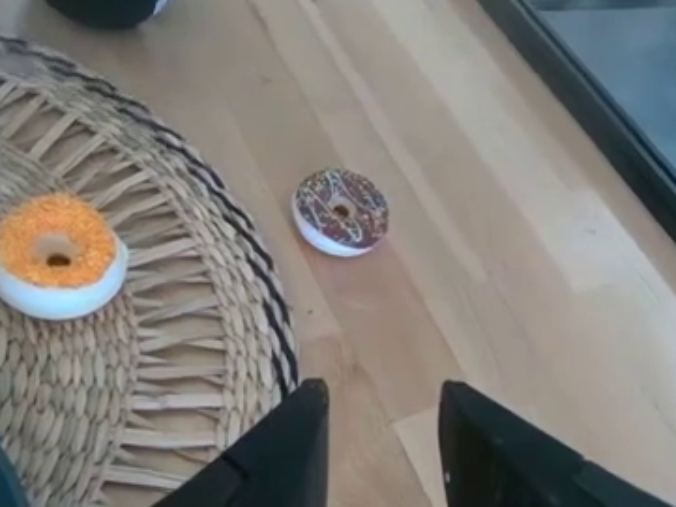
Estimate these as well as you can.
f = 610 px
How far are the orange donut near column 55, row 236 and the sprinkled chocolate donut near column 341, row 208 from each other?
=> about 13.2 centimetres
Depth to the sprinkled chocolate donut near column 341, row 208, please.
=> about 30.1 centimetres
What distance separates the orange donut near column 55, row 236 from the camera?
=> about 23.0 centimetres
